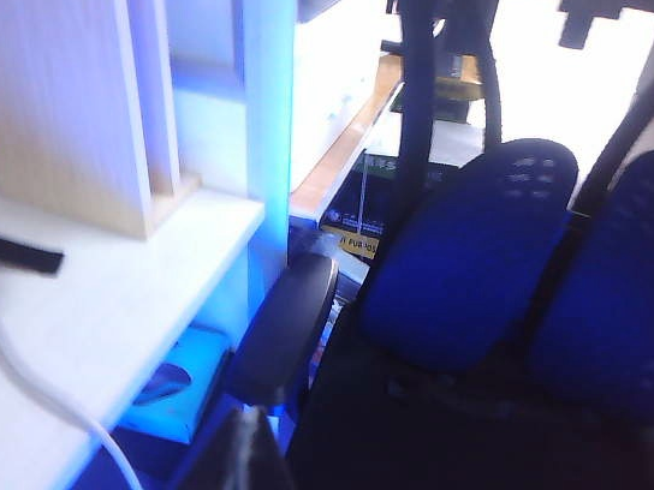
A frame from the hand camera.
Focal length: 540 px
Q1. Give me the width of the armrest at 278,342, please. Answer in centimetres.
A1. about 7.7 cm

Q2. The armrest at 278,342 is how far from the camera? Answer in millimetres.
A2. about 610 mm

